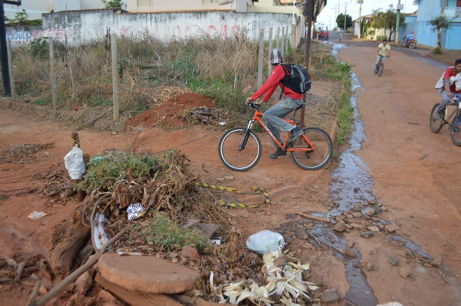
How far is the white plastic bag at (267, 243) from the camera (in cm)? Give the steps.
Edges: (246, 246), (283, 237)
True span ≈ 38.4 cm
Apparent span = √((283 - 246)² + (246 - 237)²) = 38 px
Focal length ≈ 370 px
Depth = focal length × true span / apparent span = 370 × 38.4 / 38 = 373.9 cm
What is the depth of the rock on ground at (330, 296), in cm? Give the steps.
Edges: (321, 296), (339, 296)
True span ≈ 15.6 cm
Apparent span = 339 - 321 = 18 px
Depth = focal length × true span / apparent span = 370 × 15.6 / 18 = 320.7 cm
